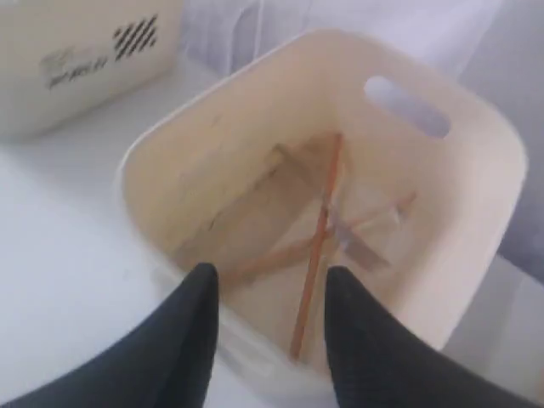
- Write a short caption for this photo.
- A black two-fingered gripper reaches toward a cream-colored bin holding a few thin, stick-like items.
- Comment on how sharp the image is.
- The image is soft and blurry, with little fine detail visible.
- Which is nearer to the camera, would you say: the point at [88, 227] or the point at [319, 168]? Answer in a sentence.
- The point at [88, 227] and the point at [319, 168] differ in depth, and the closer of them is the point at [88, 227].
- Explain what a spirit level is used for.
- A spirit level is used to check whether a surface is perfectly horizontal or vertical.
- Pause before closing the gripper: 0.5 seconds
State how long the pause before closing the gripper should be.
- 0.5 seconds
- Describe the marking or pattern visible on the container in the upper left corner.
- It has a group of dark, slanted, parallel stripes or slots on its side.
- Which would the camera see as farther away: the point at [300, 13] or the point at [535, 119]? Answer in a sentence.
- Ranking the point at [300, 13] and the point at [535, 119] by depth, the farther comes out as the point at [300, 13].
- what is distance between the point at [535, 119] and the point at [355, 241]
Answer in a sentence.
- The vector from the point at [535, 119] to the point at [355, 241] has a length of 18.8 cm.
